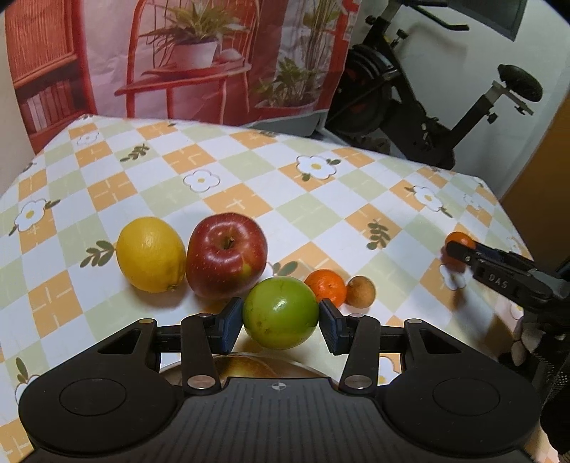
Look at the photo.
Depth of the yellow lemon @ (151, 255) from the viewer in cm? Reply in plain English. The z-distance from the camera to the yellow lemon @ (151, 255) is 17.8 cm.
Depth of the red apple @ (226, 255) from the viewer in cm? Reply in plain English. The z-distance from the camera to the red apple @ (226, 255) is 18.0 cm.
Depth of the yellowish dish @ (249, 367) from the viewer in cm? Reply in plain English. The z-distance from the camera to the yellowish dish @ (249, 367) is 13.2 cm.
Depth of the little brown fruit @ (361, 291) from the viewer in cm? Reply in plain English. The z-distance from the camera to the little brown fruit @ (361, 291) is 21.5 cm.
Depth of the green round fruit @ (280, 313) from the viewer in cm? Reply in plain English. The z-distance from the camera to the green round fruit @ (280, 313) is 13.3 cm.
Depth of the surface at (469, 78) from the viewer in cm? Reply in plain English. The z-distance from the camera to the surface at (469, 78) is 85.3 cm.
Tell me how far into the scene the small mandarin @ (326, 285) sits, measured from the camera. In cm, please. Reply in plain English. The range from the camera to the small mandarin @ (326, 285) is 21.0 cm.
